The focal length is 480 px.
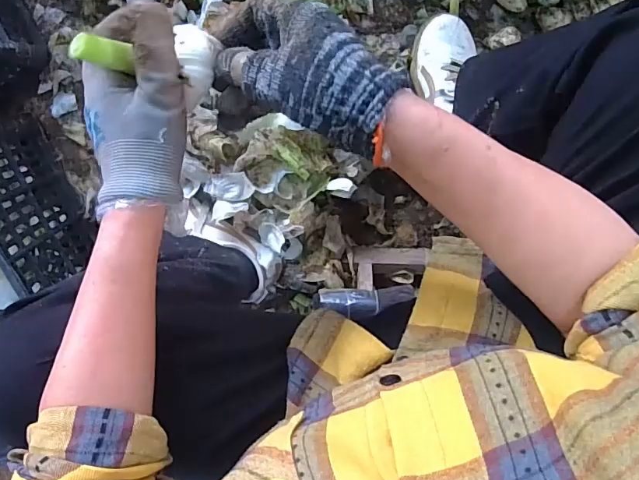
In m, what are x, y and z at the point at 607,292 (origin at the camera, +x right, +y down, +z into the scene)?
(0.160, 0.027, 0.229)

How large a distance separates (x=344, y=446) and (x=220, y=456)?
0.463ft

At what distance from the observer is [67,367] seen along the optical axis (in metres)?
0.257

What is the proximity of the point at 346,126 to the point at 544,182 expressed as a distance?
0.115m

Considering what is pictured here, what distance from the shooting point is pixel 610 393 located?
0.583 ft

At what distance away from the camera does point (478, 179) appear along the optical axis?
0.247 meters

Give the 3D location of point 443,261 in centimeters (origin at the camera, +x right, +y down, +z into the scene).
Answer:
(10.3, 1.7, 38.6)

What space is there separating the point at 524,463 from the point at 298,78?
0.222 metres

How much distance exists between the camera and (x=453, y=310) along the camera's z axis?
34.5cm

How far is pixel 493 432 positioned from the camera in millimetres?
206

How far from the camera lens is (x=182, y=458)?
31.9cm

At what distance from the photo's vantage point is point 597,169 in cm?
31.8

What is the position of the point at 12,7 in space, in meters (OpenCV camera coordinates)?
(-0.453, -0.364, 0.557)

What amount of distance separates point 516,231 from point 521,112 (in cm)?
21.2

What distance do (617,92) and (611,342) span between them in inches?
7.28

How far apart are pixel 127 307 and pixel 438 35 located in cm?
52.2

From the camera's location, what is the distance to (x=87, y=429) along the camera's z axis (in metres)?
0.242

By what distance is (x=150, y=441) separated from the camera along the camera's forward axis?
0.268 metres
